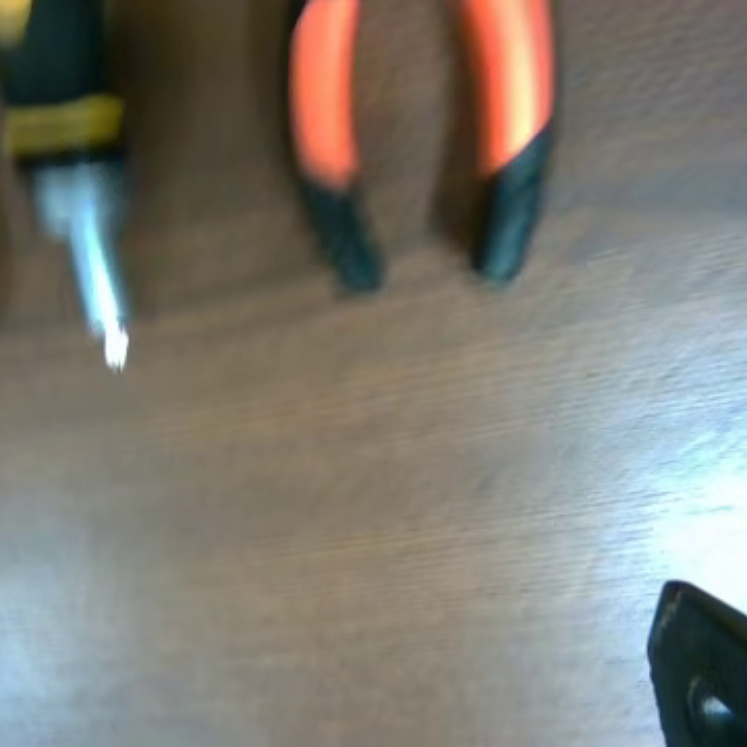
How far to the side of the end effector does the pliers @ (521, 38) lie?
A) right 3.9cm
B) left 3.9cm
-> A) right 3.9cm
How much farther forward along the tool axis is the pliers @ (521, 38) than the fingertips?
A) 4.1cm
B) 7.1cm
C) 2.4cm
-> B) 7.1cm
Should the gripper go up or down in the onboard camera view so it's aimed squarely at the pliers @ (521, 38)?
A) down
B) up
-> B) up
